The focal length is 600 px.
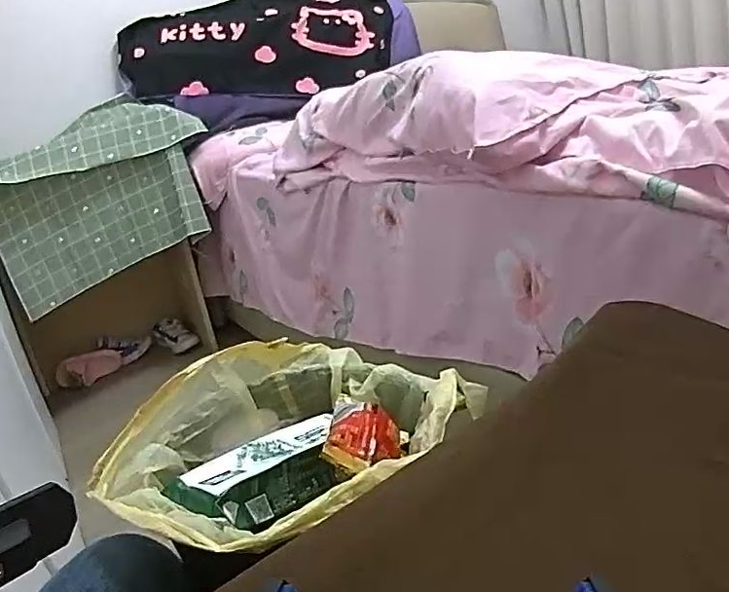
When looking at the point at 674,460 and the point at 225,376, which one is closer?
the point at 674,460

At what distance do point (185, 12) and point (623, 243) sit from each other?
1834mm

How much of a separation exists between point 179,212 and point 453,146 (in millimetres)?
1116

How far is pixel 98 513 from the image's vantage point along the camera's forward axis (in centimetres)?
122.1

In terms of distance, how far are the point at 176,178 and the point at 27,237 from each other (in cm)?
44.3

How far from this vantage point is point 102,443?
59.88 inches

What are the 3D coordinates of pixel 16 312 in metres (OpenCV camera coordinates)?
(-1.069, -0.012, 1.638)

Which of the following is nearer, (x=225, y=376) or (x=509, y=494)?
(x=509, y=494)

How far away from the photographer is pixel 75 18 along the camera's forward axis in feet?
5.646

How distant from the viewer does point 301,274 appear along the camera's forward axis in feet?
4.378

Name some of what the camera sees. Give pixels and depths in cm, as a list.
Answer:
- red snack wrapper (365, 433): 35.8 cm

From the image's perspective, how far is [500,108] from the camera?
2.230ft

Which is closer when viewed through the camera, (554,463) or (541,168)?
(554,463)

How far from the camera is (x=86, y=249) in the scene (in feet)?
5.160

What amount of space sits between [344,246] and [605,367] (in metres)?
0.787

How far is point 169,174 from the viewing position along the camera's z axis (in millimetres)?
1629

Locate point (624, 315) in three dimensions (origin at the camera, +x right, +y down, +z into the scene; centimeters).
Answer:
(20.8, 1.0, 45.7)

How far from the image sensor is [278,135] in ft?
5.350
